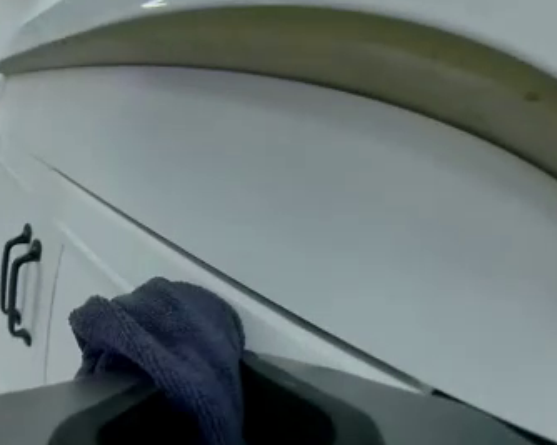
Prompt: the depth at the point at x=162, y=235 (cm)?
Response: 12.0 cm from the camera.

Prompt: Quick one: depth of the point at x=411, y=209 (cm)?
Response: Approximately 8.9 cm.

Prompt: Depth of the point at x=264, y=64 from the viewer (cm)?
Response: 10.0 cm or so.

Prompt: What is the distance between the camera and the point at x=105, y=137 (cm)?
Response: I'd estimate 13.9 cm.

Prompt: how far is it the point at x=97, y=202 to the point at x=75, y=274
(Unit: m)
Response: roughly 0.060 m

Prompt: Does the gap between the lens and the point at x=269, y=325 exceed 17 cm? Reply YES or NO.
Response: NO

